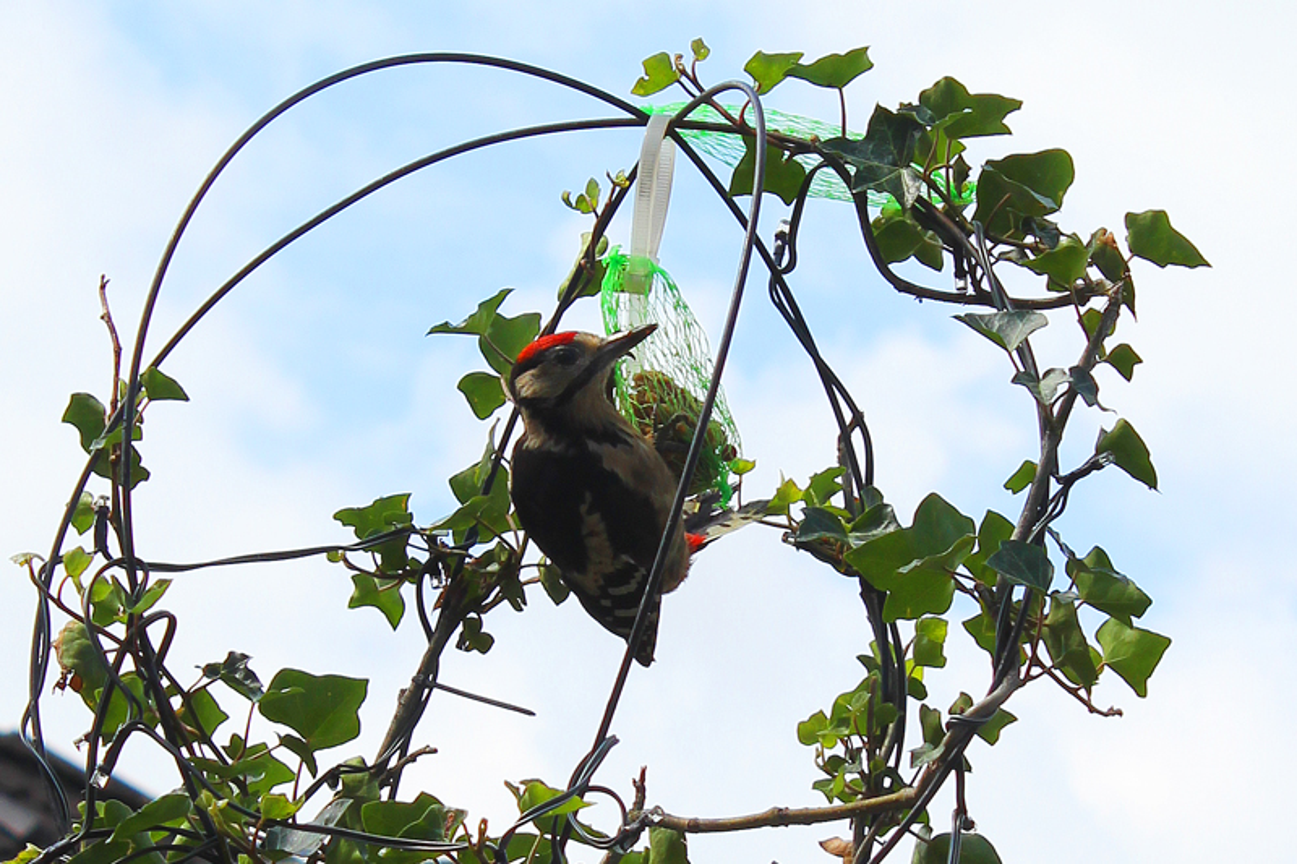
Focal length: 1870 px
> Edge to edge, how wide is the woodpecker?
8.0 cm
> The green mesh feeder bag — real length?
20.1 cm
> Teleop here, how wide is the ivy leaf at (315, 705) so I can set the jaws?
4.0 cm
